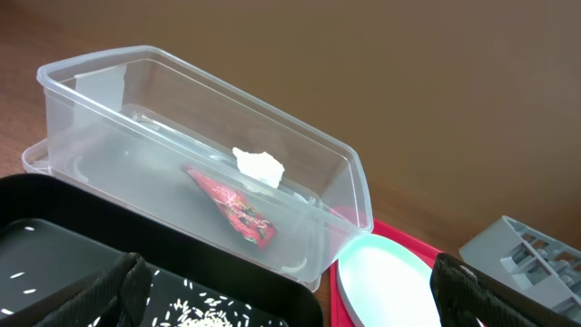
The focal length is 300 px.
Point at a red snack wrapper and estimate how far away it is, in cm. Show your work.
Pixel: (249, 222)
Endpoints: (199, 172), (269, 241)
Span in pixels = √((269 - 199)² + (241 - 172)²) = 98 px
True span ≈ 9.3 cm
Distance from the camera = focal length × true span / span in pixels = 300 × 9.3 / 98 = 28.5 cm
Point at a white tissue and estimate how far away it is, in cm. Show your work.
Pixel: (259, 166)
Endpoints: (234, 153), (281, 175)
Span in pixels = √((281 - 234)² + (175 - 153)²) = 52 px
True span ≈ 6.8 cm
Distance from the camera = focal length × true span / span in pixels = 300 × 6.8 / 52 = 39.2 cm
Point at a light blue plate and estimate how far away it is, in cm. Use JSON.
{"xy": [382, 272], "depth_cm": 38.5}
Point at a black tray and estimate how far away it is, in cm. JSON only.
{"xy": [87, 230], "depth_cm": 24.5}
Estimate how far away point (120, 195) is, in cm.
27.6
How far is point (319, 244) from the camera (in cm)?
28.1
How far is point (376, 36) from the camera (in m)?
0.530
